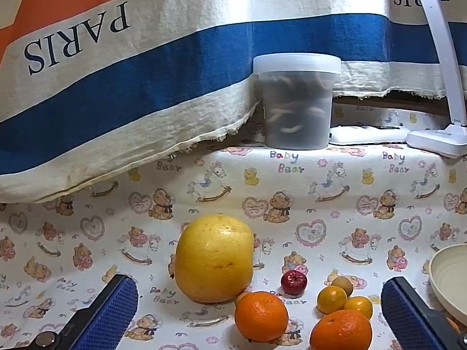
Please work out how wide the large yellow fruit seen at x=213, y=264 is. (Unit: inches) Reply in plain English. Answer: Measured across, the large yellow fruit seen at x=213, y=264 comes to 2.8 inches.
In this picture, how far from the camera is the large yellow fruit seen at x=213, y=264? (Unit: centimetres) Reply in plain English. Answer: The large yellow fruit seen at x=213, y=264 is at a depth of 24.3 centimetres.
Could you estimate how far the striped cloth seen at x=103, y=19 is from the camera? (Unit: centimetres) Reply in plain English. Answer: In this image, the depth of the striped cloth seen at x=103, y=19 is roughly 22.5 centimetres.
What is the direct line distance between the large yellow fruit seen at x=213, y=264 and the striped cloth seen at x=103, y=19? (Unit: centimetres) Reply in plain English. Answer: Taking depth into account, the large yellow fruit seen at x=213, y=264 and the striped cloth seen at x=103, y=19 are 27.0 centimetres apart.
